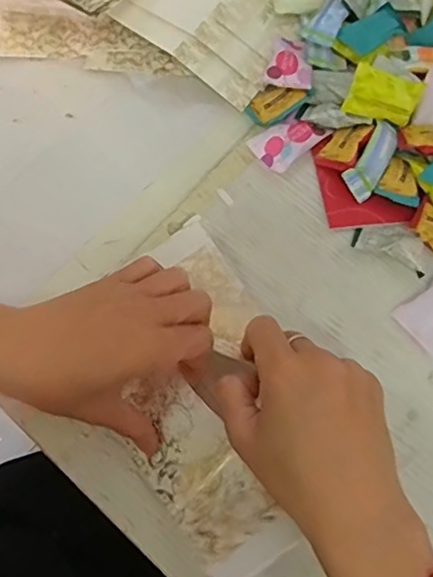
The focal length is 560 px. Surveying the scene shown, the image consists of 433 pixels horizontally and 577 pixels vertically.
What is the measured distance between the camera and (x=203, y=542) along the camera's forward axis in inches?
12.79

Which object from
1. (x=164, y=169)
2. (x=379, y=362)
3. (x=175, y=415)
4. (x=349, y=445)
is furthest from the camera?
(x=164, y=169)

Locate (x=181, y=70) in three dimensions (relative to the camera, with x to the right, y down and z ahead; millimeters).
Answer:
(-31, -190, 470)

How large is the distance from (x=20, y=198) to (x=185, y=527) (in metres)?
0.27

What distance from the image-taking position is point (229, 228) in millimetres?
426

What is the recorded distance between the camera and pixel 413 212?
1.391 ft

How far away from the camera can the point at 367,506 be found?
0.28m

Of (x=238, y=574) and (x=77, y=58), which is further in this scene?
(x=77, y=58)

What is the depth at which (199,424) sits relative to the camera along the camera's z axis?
1.154 ft

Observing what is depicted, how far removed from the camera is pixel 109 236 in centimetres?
42.0

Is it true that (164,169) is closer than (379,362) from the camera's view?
No

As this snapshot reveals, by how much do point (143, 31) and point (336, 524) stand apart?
1.271 ft

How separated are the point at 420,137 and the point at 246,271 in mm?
165

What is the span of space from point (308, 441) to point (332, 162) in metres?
0.23

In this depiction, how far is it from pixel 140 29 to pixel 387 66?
0.663 ft

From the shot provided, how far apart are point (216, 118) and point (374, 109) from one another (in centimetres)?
12.5

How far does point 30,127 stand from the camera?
1.475ft

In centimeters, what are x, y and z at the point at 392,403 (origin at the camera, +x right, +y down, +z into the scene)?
(11.7, 7.6, 39.2)

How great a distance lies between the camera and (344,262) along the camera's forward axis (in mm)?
422

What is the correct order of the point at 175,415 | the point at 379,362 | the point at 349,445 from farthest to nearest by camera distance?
the point at 379,362, the point at 175,415, the point at 349,445

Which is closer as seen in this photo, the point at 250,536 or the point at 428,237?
the point at 250,536

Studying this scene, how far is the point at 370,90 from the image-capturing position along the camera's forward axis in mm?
419

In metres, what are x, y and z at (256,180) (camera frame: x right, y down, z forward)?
(0.031, -0.086, 0.437)
